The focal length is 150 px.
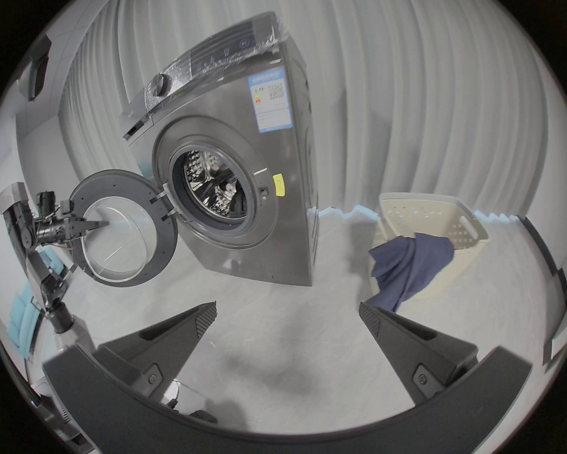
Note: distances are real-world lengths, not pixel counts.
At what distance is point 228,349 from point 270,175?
2.087 ft

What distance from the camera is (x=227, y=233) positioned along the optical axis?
1.713ft

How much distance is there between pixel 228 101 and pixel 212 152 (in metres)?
0.128

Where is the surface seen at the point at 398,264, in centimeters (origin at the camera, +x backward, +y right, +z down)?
(-33.3, 29.8, 9.7)

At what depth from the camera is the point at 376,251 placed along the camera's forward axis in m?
0.387

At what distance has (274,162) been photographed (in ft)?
1.024

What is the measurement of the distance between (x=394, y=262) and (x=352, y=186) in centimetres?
64.2

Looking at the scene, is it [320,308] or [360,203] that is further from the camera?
[360,203]

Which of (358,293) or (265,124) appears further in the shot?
(358,293)

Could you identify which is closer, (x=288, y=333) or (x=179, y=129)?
(x=179, y=129)

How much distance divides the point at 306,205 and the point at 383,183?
67.4cm

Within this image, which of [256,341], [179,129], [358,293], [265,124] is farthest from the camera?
[358,293]

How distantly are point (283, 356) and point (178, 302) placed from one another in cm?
59.9

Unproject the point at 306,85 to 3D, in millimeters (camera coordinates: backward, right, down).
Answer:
(-369, 70, -439)

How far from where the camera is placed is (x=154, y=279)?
2.611 feet

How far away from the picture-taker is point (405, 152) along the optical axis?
64.5 cm

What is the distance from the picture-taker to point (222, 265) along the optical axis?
0.691 m

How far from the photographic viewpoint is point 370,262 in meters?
0.596

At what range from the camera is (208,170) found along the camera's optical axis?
2.386ft

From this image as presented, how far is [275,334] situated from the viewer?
0.510 m

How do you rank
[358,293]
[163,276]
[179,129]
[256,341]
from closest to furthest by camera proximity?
[179,129]
[256,341]
[358,293]
[163,276]

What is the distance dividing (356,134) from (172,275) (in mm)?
1336

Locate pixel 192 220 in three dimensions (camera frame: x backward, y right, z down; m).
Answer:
(-0.530, -0.343, -0.022)
